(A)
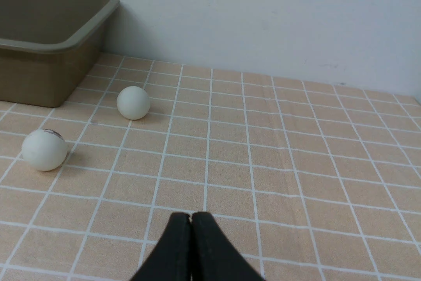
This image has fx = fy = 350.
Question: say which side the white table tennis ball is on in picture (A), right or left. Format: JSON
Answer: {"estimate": "left"}

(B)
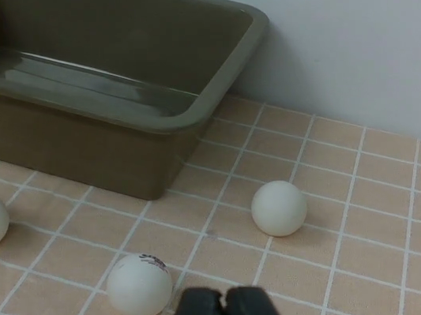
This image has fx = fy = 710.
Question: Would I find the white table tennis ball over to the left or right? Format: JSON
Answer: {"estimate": "right"}

